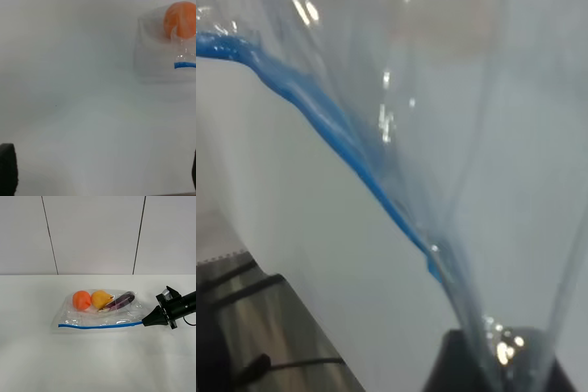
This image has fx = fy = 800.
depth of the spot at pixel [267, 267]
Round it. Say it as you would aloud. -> Fifty-six centimetres.
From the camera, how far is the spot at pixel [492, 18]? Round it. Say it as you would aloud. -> Twenty-three centimetres.
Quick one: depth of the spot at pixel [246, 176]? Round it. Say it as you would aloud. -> Fifty-four centimetres.
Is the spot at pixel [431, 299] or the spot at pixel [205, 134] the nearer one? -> The spot at pixel [431, 299].
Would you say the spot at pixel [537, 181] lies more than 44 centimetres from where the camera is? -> No.
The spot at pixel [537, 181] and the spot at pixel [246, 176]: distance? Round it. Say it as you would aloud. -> Thirty-four centimetres.
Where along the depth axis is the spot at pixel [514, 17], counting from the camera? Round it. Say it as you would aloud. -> Twenty-two centimetres.
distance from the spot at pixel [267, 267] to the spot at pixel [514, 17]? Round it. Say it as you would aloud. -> Thirty-seven centimetres.
